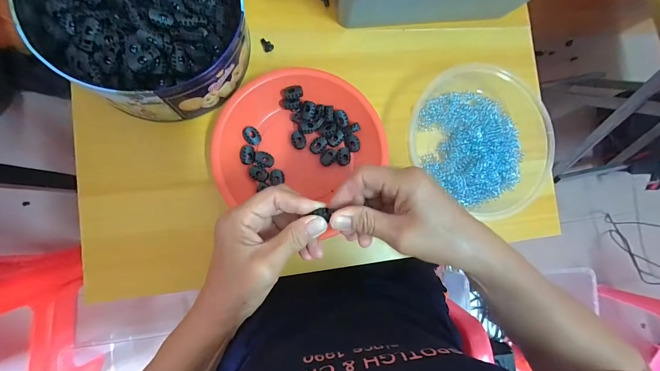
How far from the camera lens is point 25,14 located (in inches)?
10.29

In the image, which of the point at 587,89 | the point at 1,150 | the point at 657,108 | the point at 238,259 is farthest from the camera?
the point at 587,89

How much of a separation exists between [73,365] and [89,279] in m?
0.581

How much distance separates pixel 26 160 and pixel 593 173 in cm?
185.5

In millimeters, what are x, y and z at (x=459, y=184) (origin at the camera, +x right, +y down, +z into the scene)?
(165, -1, 361)

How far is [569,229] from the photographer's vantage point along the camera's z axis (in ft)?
3.568

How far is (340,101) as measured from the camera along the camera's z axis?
345 millimetres

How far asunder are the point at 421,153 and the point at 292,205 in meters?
0.211

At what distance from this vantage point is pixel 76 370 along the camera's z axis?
0.674 metres

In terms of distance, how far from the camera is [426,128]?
36.8 centimetres

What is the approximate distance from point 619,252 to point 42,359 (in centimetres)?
165.4

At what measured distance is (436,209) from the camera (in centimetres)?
21.5

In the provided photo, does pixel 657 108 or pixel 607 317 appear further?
pixel 607 317

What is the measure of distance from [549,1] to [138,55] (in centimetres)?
140.4

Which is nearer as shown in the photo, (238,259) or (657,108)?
(238,259)

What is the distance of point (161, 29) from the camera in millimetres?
281

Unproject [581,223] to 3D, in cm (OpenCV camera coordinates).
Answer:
(91.9, 14.0, 103.0)

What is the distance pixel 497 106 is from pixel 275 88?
0.969ft

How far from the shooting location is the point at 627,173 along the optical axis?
976 mm

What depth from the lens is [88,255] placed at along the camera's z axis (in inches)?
12.36

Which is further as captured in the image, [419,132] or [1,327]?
[1,327]

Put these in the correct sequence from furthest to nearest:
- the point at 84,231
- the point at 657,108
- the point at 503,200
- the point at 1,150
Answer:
1. the point at 657,108
2. the point at 1,150
3. the point at 503,200
4. the point at 84,231

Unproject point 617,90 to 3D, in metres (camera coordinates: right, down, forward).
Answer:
(1.052, -0.347, 1.030)
